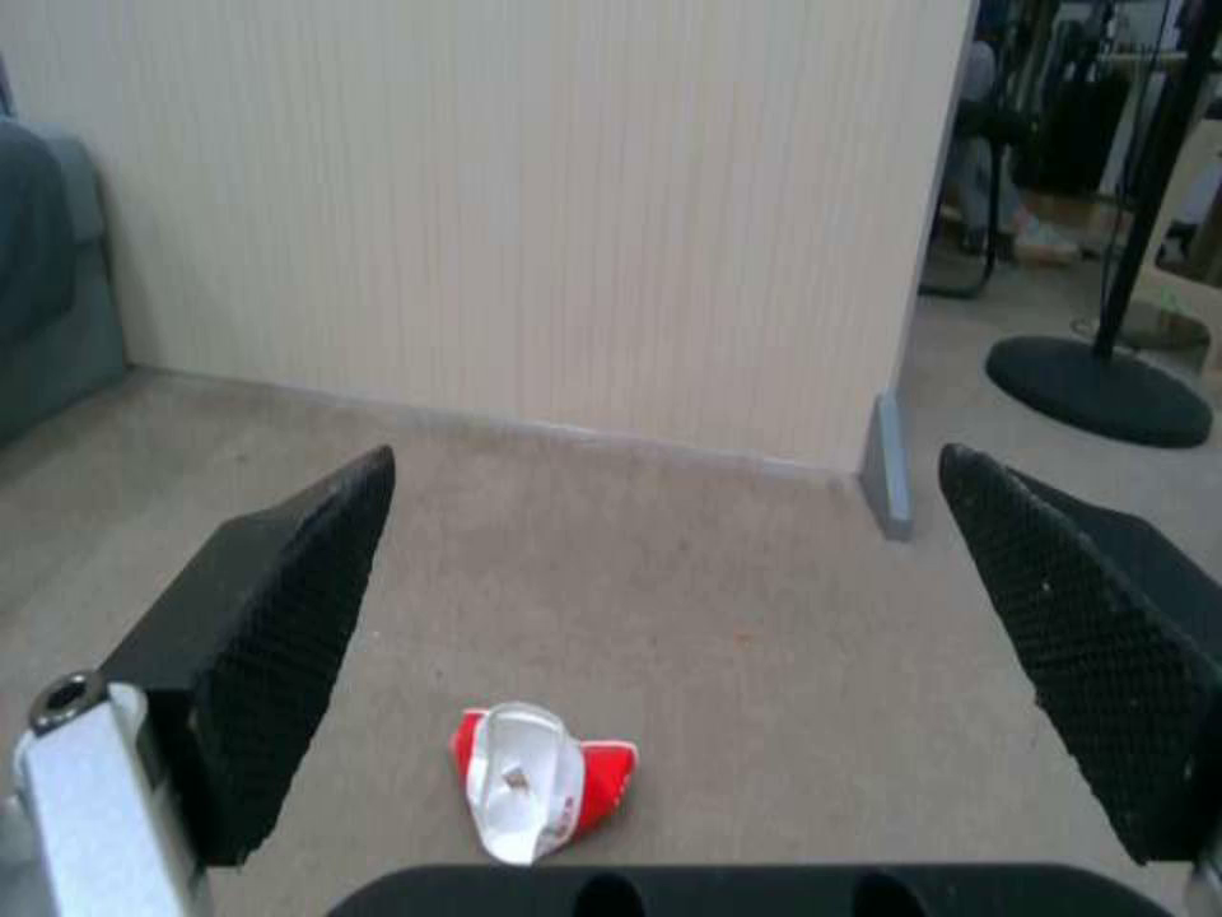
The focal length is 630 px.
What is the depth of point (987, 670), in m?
0.702
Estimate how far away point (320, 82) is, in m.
0.882
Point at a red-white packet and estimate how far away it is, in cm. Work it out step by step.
Location: (541, 780)
Opposite edges: (454, 758), (608, 819)
Span in pixels = √((608 − 454)² + (819 − 758)²) = 166 px
Actual span ≈ 13.6 cm
Distance = focal length × actual span ÷ span in pixels = 630 × 13.6 ÷ 166 = 51.6 cm
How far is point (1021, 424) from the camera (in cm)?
124.3
